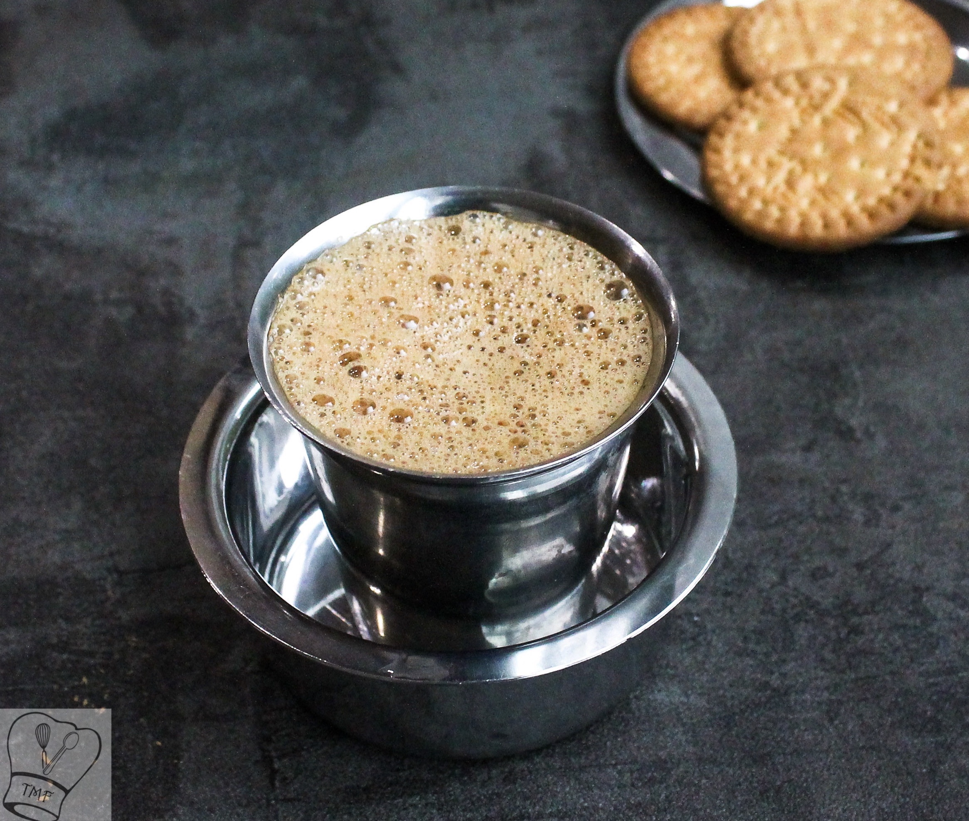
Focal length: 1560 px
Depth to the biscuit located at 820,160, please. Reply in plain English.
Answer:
Somewhere near 39.9 centimetres.
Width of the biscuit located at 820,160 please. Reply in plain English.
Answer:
About 5.9 centimetres, judging by the image.
